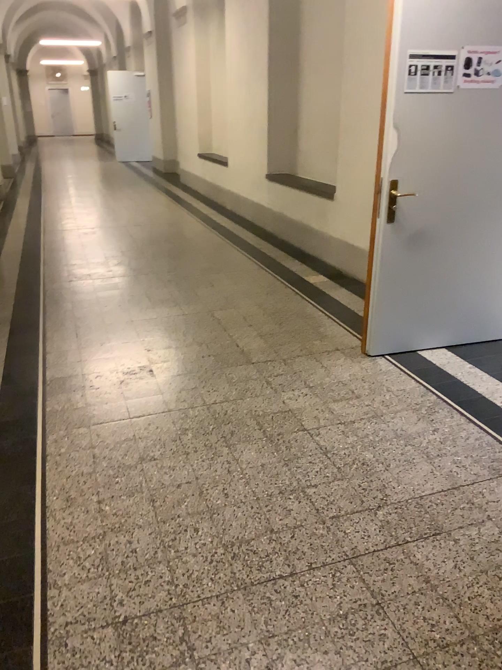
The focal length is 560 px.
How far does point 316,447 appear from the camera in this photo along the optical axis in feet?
8.42

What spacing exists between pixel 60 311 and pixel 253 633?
3096 millimetres

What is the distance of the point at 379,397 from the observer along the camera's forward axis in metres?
3.01

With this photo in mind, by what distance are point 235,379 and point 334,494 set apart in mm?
1107

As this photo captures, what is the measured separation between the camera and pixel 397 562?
6.29 feet

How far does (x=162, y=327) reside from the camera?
12.9 ft

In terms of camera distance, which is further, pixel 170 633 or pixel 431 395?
pixel 431 395

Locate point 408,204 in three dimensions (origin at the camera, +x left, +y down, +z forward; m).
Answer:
(-0.90, -0.70, 3.17)

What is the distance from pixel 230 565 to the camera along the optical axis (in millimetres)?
1905

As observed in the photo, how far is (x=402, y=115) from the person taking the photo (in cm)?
298

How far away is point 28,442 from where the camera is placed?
102 inches

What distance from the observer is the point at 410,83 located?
9.63 feet

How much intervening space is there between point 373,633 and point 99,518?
1069 mm

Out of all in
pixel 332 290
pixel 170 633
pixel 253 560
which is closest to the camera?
pixel 170 633

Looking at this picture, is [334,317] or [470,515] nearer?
[470,515]

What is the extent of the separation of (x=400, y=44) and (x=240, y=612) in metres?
2.71

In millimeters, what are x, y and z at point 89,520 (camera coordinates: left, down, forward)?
(611, 732, 2109)

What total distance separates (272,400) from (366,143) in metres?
2.53

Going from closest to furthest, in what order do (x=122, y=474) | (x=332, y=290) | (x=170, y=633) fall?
(x=170, y=633)
(x=122, y=474)
(x=332, y=290)

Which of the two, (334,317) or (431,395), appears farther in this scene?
(334,317)

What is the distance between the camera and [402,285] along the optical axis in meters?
3.39

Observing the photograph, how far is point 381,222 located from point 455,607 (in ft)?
6.80

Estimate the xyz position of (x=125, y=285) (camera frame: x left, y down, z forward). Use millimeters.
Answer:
(1063, -362, 4750)
